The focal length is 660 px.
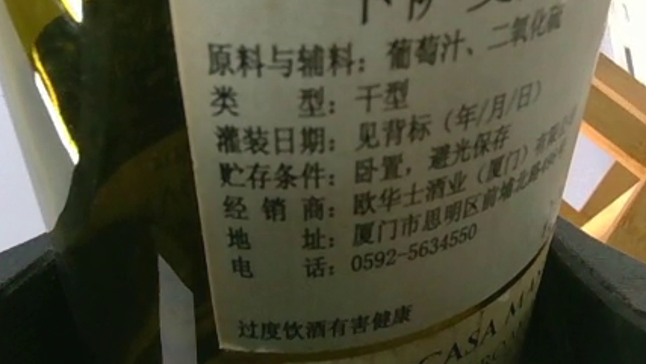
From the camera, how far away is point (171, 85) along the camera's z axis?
0.06m

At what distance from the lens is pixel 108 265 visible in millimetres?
77

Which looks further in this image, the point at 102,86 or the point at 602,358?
the point at 602,358

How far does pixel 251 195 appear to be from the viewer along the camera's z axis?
6.5cm

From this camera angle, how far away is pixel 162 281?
74 millimetres

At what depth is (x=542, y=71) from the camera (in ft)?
0.21

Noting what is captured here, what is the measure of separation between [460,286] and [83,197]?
0.143ft

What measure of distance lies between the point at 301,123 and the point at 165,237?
21 mm

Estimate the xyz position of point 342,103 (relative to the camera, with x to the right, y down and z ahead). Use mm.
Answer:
(2, -7, 60)

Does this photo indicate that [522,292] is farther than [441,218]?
Yes

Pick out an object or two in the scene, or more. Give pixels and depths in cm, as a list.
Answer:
- label [380,95]: 6.0 cm

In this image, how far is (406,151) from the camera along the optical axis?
2.51 inches

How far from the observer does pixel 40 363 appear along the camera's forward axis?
3.87 inches

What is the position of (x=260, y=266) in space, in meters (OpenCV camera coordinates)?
(-0.006, 0.009, 0.069)

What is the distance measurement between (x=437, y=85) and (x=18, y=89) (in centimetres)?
4.4

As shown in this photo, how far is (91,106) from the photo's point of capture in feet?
0.21

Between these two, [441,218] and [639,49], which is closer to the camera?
[441,218]
